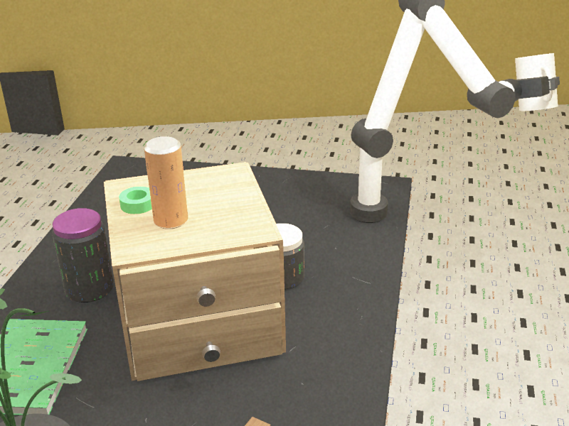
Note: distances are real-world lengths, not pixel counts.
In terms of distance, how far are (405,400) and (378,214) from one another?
0.981 meters

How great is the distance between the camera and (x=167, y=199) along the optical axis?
1.122 meters

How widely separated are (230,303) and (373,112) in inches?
20.84

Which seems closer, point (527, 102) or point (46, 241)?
point (46, 241)

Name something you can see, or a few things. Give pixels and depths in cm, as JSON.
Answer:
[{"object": "mug", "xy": [536, 69], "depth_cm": 161.5}, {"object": "can", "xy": [166, 182], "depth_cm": 110.7}, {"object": "jar", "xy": [82, 255], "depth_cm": 130.1}]

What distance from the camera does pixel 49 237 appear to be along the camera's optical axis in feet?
5.068

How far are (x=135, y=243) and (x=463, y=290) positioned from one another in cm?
190.1

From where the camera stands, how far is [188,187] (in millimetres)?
1264

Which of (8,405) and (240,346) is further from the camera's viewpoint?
(240,346)

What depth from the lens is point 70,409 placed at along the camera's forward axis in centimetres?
113.9

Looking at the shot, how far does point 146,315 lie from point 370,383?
359mm

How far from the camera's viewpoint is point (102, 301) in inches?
53.60

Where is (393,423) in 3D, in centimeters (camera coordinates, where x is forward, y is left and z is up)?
(225.2, -32.3, -62.5)

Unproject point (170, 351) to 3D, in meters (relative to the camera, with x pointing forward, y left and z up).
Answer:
(1.163, 0.175, -0.213)

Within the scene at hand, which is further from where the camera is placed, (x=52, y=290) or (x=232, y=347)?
(x=52, y=290)

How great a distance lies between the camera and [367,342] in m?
1.253

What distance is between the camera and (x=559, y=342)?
2.541 metres

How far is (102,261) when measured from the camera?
1.335 m
